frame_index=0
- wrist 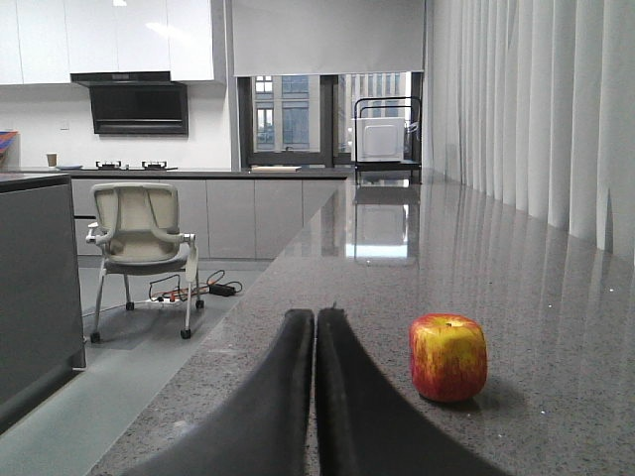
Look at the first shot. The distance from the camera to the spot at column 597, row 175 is 101.6 centimeters.
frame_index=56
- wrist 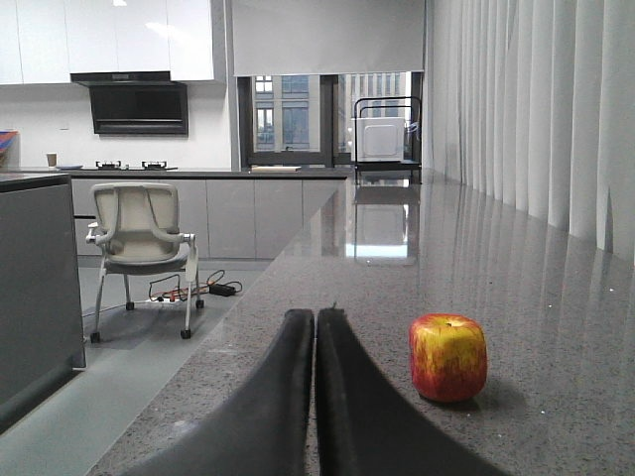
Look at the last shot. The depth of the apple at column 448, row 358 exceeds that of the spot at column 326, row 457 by 31.3 centimeters.
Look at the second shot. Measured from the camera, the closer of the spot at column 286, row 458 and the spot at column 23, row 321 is the spot at column 286, row 458.
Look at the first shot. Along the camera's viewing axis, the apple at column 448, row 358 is 39.5 centimeters out.
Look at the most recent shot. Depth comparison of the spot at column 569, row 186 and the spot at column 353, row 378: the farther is the spot at column 569, row 186.
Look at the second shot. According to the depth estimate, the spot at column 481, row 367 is 39.8 centimeters from the camera.
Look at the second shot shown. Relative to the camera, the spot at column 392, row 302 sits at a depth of 68.1 centimeters.
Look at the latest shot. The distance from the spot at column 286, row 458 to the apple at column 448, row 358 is 35.5 centimeters.
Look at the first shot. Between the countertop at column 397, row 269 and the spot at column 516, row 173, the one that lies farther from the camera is the spot at column 516, row 173.
